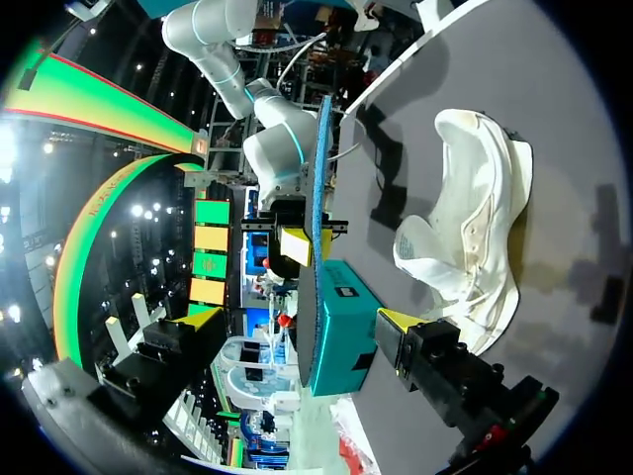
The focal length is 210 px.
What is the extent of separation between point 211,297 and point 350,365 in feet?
25.33

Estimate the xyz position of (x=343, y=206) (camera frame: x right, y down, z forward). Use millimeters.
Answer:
(135, -120, 813)

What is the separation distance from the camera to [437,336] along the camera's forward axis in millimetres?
61

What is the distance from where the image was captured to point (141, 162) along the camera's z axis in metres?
3.73

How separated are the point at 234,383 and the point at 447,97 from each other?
267.96 inches

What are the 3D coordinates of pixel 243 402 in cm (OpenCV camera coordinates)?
(-204.3, 516.1, 478.0)

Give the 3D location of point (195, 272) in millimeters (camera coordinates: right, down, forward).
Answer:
(-4358, 1372, 7098)

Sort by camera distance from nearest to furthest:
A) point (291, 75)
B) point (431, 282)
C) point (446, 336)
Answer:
point (446, 336)
point (431, 282)
point (291, 75)

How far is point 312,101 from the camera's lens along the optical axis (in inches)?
83.42

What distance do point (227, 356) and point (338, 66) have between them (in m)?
6.75

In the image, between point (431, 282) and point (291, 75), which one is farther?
point (291, 75)

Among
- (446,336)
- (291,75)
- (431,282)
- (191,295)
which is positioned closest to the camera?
(446,336)

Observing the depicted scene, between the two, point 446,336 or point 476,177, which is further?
point 476,177

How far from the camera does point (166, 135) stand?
14.438 ft

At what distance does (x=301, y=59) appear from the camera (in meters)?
1.88

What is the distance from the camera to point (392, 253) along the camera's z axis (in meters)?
0.44

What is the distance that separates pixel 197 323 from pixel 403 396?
0.43m

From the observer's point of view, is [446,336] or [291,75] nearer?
[446,336]

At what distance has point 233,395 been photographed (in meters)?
4.72

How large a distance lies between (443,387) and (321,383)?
0.53 metres

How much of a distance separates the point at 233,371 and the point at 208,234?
482.9 centimetres

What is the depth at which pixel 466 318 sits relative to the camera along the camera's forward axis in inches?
5.94

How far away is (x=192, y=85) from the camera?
16.436 ft
